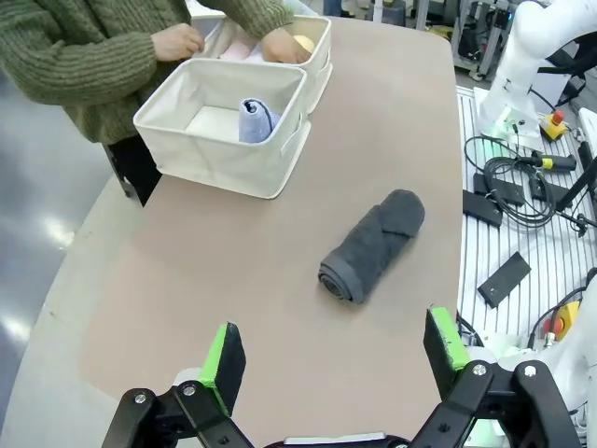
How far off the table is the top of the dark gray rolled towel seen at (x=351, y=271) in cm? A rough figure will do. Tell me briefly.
It reaches 8 centimetres.
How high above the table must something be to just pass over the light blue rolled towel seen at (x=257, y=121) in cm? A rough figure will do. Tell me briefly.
Its top is 20 centimetres up.
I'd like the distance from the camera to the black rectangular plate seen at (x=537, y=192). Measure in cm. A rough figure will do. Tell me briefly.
Maybe 75 centimetres.
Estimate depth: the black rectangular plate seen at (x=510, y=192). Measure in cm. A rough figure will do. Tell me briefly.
That's 75 centimetres.
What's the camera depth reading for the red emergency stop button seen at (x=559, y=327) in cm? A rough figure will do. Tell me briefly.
Its depth is about 55 centimetres.
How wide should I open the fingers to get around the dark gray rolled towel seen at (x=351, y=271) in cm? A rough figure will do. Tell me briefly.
I'd put it at 8 centimetres.
